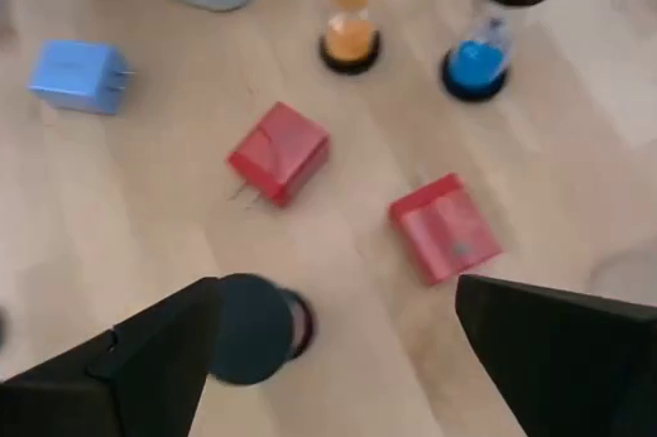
Query: A person faces the camera. To push the dark round cap at (254,335) toward the blue plug block at (81,76), which way should they slide it, their right or left?
Result: right
Query: If someone meant to list the red charger block at (279,153) and the blue plug block at (81,76) from left to right but mistakenly went right to left, which would they name first, the red charger block at (279,153) or the blue plug block at (81,76)?
Result: the red charger block
Query: Suppose one were moved onto the camera's line of sight to the other, both keeping their distances. Which of the red charger block at (279,153) or the dark round cap at (254,335) would be blocked?
Result: the red charger block
Query: Starting at the camera, which would the arm touch after the longer straight move, the blue plug block at (81,76) or the dark round cap at (254,335)?
Result: the blue plug block
